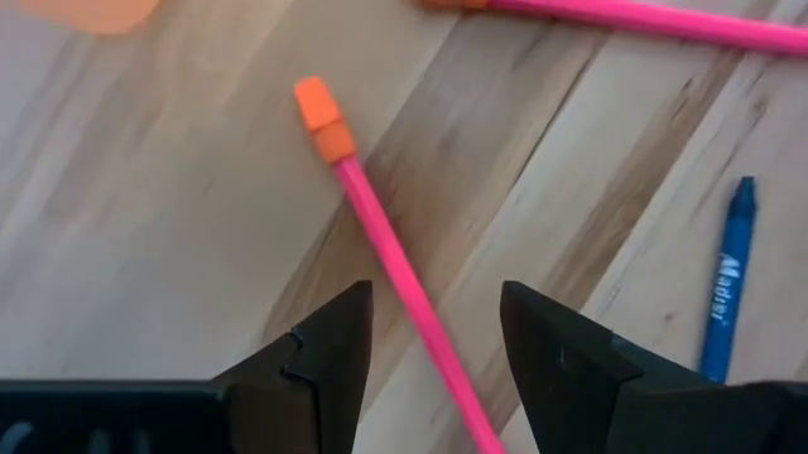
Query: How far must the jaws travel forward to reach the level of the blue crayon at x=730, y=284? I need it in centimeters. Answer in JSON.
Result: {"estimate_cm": 2.7}
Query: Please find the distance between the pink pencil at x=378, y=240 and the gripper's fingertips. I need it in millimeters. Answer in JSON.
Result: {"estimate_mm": 28}
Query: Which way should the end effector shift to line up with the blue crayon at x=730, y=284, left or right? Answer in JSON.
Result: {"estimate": "right"}
